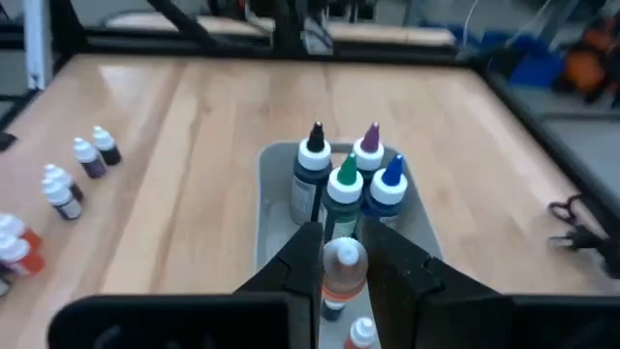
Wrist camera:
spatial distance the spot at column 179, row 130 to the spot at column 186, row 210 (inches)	5.4
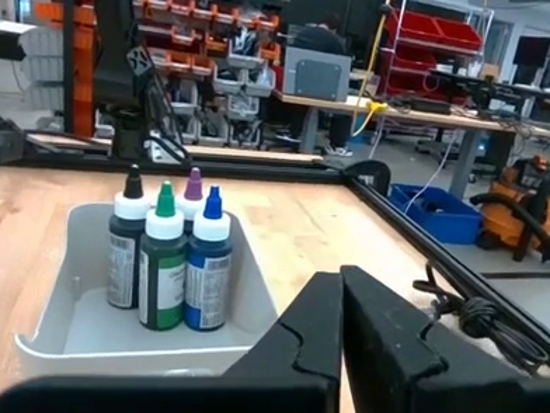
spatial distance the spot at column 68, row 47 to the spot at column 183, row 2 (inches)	27.4
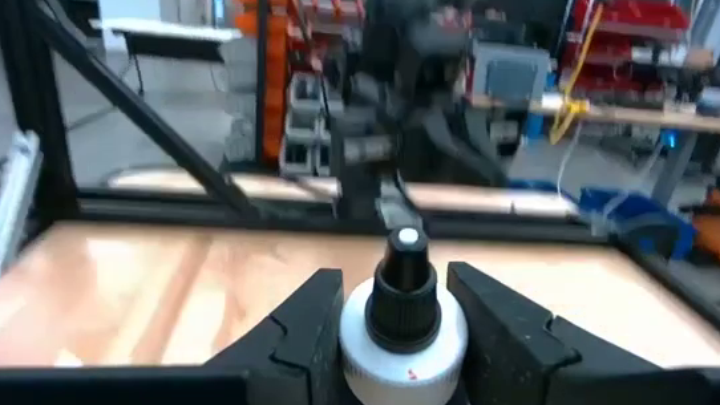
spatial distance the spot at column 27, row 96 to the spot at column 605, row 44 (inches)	181.0
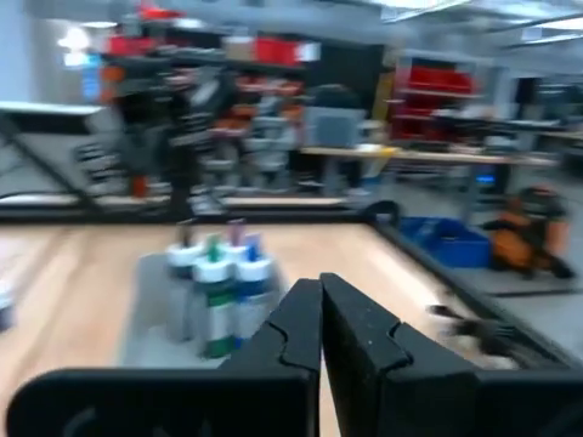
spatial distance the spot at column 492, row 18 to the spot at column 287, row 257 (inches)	205.3
